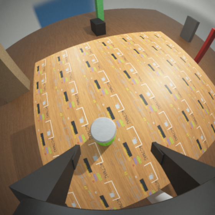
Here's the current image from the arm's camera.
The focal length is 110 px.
does the gripper's pointing line pass within 2.2cm of the can
Reply YES or NO.
Answer: NO
how far is the can in front of gripper along the direction its pointing
Answer: roughly 16.2cm
